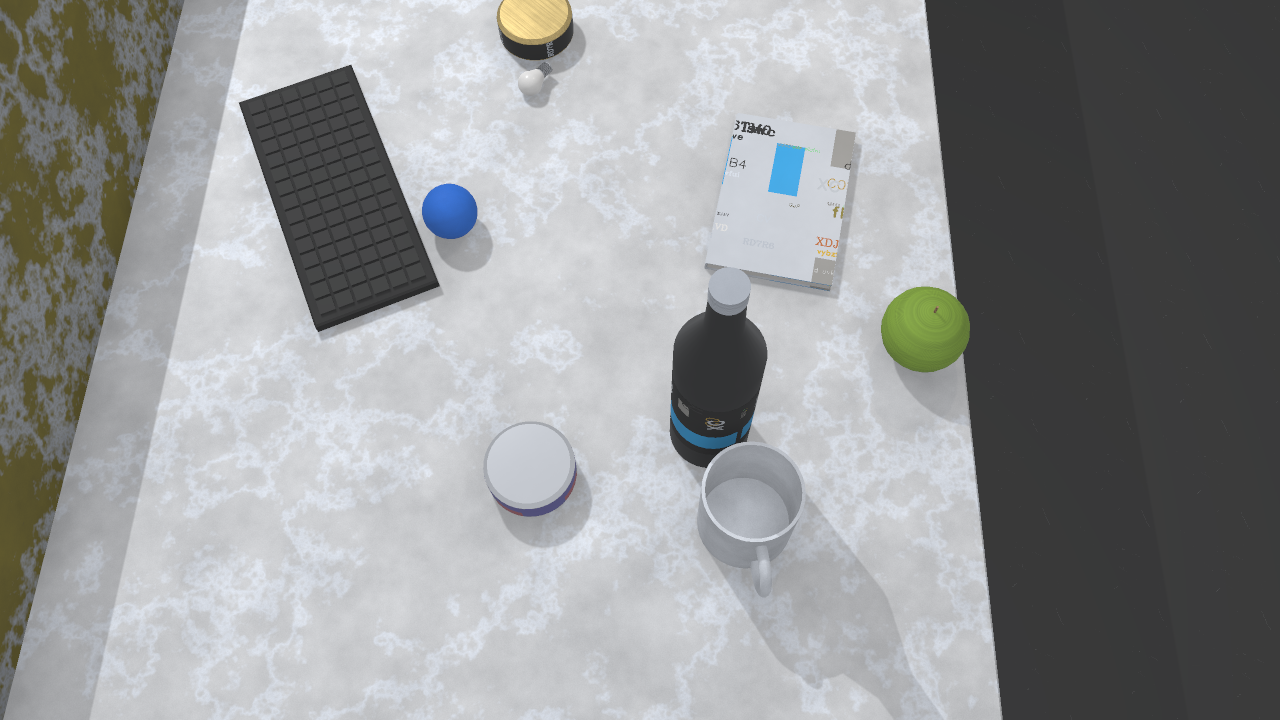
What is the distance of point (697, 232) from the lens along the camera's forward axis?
3.637ft

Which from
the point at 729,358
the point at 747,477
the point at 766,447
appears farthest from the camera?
the point at 747,477

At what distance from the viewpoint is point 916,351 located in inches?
38.88

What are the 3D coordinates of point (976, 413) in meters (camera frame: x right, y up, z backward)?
(0.538, -0.086, -1.686)

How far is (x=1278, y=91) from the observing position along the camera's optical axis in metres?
1.930

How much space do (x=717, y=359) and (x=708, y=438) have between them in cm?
13.9

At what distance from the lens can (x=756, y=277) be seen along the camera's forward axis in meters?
1.085

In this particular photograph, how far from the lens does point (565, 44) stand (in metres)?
1.197

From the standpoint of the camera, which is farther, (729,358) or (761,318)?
(761,318)

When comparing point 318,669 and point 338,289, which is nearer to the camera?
point 318,669

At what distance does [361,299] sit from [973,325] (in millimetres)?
1079

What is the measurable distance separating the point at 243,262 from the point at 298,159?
12.7cm

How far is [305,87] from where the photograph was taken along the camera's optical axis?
1168 mm

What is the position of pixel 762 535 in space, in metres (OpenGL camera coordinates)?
(0.113, -0.162, -0.974)

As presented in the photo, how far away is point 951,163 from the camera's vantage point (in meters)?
1.876

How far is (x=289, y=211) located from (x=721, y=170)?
459mm

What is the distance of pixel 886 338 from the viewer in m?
1.009
